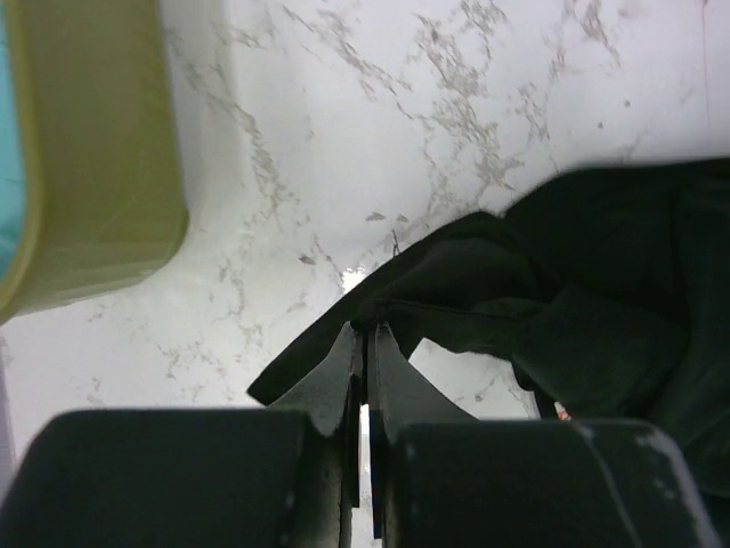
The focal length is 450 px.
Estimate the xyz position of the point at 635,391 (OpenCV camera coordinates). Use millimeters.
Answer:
(177, 77, 296)

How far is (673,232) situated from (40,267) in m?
0.37

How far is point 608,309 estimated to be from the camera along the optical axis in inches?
10.96

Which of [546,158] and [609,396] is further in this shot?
[546,158]

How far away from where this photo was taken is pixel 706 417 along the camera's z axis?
29.7 cm

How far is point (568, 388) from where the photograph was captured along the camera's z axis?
0.30 m

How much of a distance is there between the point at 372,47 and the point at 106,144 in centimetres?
19.8

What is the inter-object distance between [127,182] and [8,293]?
0.314 ft

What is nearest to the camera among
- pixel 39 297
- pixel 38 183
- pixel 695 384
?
pixel 38 183

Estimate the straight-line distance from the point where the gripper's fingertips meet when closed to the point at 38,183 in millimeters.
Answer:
162

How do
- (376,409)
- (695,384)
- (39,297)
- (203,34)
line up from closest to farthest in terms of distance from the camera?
(376,409)
(39,297)
(695,384)
(203,34)

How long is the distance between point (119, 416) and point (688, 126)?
38.4 cm

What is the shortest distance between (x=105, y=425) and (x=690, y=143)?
0.38m

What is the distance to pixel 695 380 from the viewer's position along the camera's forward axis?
0.29 m

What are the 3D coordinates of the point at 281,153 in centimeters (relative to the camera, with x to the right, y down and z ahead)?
(-7.0, -9.5, 34.9)

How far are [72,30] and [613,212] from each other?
344 millimetres

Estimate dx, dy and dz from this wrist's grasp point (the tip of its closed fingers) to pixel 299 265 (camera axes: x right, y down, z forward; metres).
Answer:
(-0.055, -0.027, 0.203)

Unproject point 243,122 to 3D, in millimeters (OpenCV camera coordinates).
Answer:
(-101, -120, 351)

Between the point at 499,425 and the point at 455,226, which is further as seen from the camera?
the point at 455,226

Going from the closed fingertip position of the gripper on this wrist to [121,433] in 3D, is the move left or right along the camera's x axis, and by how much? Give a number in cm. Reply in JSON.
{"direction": "left", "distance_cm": 1.7}

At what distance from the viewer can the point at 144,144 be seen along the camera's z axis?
291mm

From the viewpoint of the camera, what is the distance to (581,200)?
31.5 centimetres

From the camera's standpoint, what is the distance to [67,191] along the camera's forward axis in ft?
0.69

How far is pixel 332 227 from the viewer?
0.35m

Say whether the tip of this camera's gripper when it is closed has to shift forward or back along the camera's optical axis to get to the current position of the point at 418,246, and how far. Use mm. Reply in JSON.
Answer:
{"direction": "forward", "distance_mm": 178}

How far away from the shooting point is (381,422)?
0.07m

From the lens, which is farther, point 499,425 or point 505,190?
point 505,190
